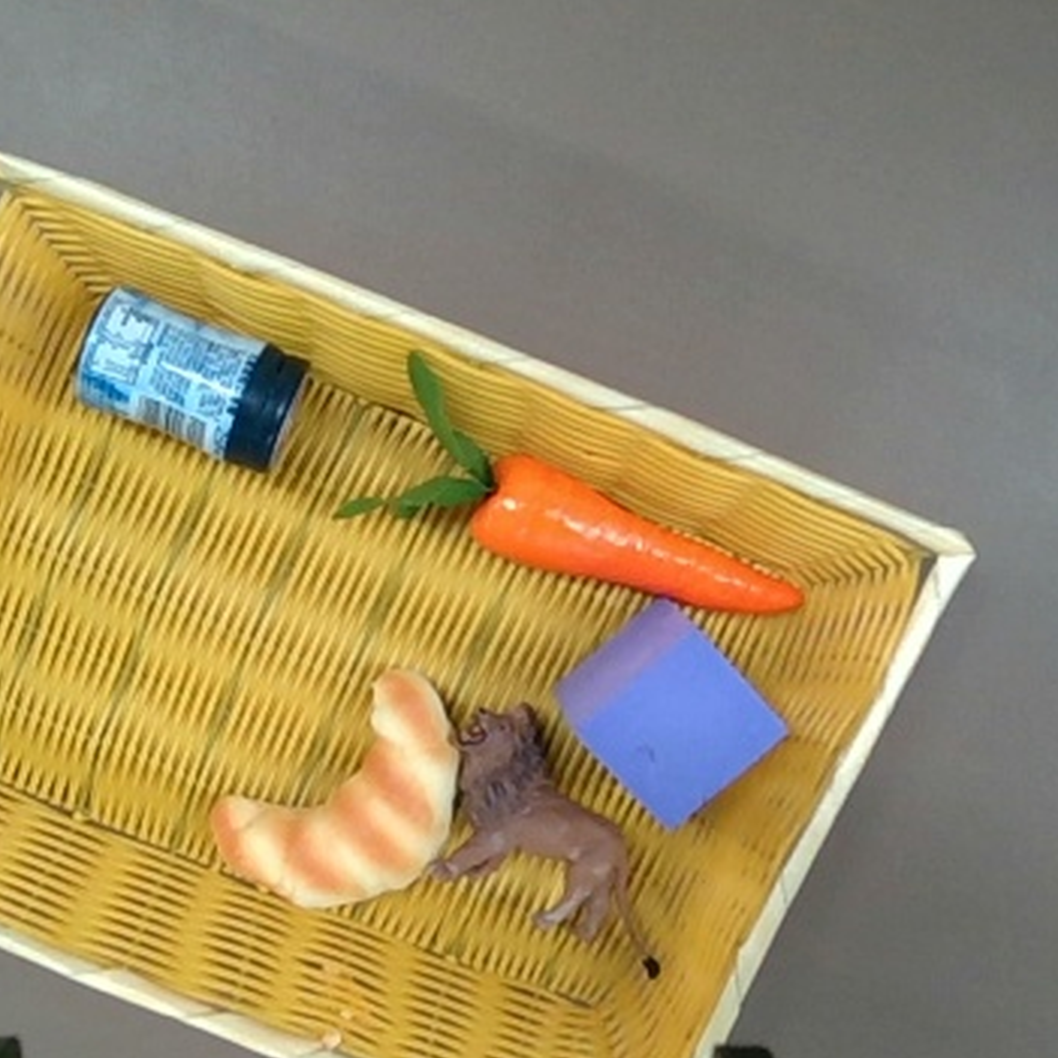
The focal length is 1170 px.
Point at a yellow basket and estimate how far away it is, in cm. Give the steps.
Pixel: (103, 628)
Opposite edges: (206, 1025), (480, 339)
Size in pixels = sqrt((480 - 206)**2 + (1025 - 339)**2) = 739 px
True size ~ 28.9 cm
Depth = focal length * true size / size in pixels = 1170 * 28.9 / 739 = 45.8 cm
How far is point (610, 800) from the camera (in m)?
0.52
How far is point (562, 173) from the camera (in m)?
0.47
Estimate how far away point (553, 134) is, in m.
0.47
